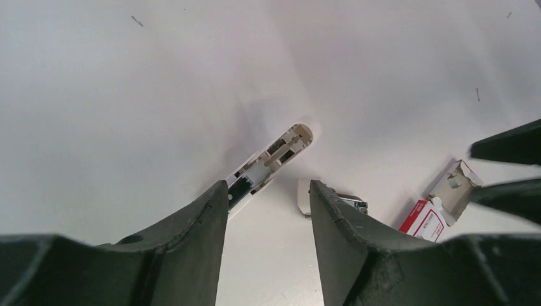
Could you estimate how far the spot at <181, 234> is from the camera? 79 millimetres
I need the actual distance from the spot at <181, 234> to the spot at <473, 224>, not the on-screen one. 355 millimetres
What's the range from the camera to the spot at <245, 30>? 281 millimetres
How long would a straight line from the spot at <256, 268> to the spot at <385, 102> be? 231 millimetres
